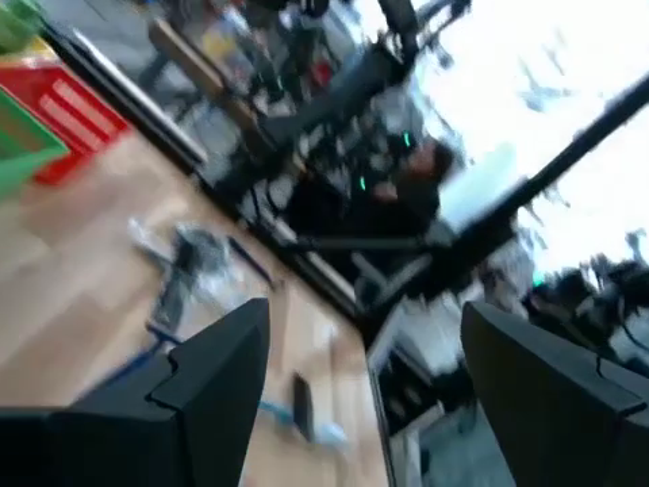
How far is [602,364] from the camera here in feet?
0.231

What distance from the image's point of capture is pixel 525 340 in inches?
3.12

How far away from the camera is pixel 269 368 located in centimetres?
45.9

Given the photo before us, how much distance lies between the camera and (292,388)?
0.463 m

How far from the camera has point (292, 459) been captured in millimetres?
387

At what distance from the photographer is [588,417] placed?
6.1 centimetres

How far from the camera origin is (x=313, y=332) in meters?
0.591

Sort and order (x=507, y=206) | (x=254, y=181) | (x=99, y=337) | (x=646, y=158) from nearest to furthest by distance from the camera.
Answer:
(x=99, y=337), (x=254, y=181), (x=507, y=206), (x=646, y=158)

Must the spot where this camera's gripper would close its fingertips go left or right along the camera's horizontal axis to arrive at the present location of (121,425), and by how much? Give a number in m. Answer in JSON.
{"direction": "left", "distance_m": 0.031}

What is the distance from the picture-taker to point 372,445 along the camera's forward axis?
503 millimetres

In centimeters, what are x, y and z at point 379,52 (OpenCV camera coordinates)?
(9.0, -31.4, 71.9)

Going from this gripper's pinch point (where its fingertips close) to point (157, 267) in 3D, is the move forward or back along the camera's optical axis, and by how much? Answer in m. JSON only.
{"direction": "forward", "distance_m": 0.325}

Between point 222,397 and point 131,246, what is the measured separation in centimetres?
39.2

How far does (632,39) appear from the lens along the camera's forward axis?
2718mm

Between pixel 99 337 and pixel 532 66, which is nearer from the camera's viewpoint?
pixel 99 337

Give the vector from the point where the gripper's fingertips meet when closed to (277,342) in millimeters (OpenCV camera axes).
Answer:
(-64, 95, 395)

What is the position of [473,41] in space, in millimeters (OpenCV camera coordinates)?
(1008, -1365, 2952)

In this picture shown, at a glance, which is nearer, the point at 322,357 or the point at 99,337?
the point at 99,337

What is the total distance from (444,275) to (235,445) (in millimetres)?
838

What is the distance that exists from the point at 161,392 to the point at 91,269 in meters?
0.348

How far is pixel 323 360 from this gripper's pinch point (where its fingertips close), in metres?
0.468

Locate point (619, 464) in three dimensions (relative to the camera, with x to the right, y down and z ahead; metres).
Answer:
(0.038, 0.029, 0.056)

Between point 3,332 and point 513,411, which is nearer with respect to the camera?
point 513,411

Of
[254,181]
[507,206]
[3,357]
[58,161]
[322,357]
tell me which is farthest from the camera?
[507,206]

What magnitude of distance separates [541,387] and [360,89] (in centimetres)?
71.0

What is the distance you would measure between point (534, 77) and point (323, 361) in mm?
3019

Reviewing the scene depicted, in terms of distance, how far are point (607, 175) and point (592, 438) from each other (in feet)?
9.662
